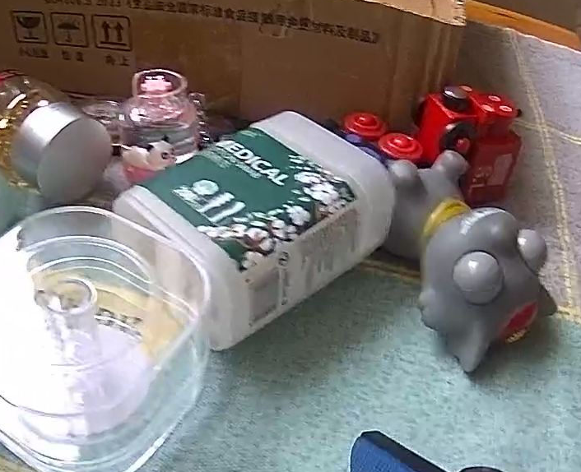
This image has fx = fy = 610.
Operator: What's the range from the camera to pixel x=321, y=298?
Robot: 0.232 m
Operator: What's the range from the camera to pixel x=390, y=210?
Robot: 0.228 m
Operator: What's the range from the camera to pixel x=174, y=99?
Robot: 0.241 m
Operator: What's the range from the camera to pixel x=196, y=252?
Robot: 0.184 m
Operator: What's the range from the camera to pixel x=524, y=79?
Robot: 0.409 m
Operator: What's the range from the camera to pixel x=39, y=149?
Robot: 0.229 m
